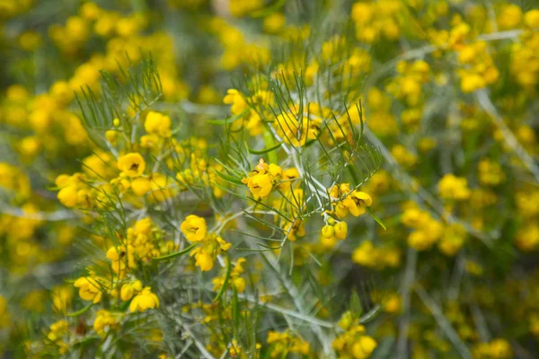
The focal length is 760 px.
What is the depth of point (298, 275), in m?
0.55
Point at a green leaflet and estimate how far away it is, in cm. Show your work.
Pixel: (225, 278)
Opposite edges: (216, 301), (227, 253)
Apparent size = sqrt((227 - 216)**2 + (301 - 253)**2) = 49 px
True size ~ 2.7 cm
Depth = focal length * true size / apparent size = 760 * 2.7 / 49 = 41.9 cm
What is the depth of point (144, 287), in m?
0.46
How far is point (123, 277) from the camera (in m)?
0.45
